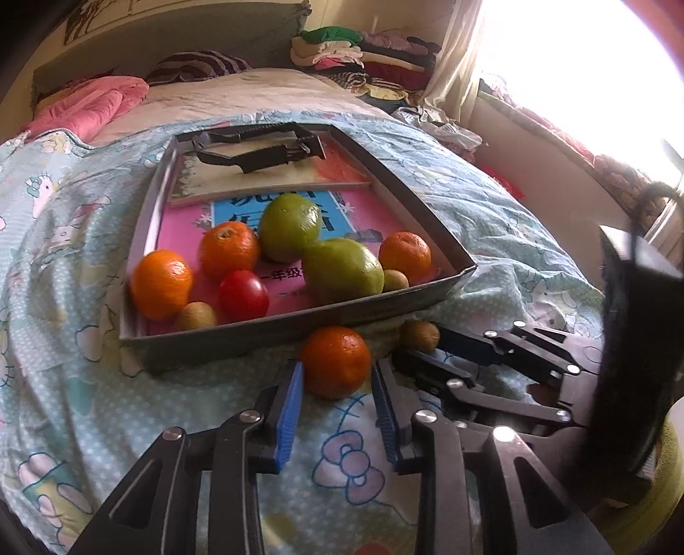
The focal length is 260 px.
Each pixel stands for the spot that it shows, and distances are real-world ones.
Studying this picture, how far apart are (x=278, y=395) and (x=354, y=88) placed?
5.588 feet

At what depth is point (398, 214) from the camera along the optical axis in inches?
9.50

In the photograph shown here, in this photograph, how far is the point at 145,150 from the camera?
0.860ft

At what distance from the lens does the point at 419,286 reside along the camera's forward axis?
0.148 metres

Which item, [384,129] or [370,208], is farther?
[384,129]

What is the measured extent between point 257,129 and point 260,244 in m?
0.233

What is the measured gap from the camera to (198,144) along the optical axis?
0.754 feet

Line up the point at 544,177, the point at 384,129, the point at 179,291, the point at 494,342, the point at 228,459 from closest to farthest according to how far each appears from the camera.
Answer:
1. the point at 228,459
2. the point at 179,291
3. the point at 494,342
4. the point at 384,129
5. the point at 544,177

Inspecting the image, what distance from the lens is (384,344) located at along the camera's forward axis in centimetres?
16.6

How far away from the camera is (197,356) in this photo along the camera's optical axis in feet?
0.397

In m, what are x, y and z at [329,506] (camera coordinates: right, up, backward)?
(-0.005, -0.104, -0.101)

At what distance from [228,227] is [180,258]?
37 mm

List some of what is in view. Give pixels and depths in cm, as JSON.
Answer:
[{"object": "cover", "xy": [284, 276], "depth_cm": 17.2}]

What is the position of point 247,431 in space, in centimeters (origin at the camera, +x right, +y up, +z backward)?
(-2.8, -4.0, -6.9)

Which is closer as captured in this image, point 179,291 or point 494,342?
point 179,291

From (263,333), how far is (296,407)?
4.3 centimetres

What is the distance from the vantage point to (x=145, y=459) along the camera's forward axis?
1.95 inches

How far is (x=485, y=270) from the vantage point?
21.3 centimetres
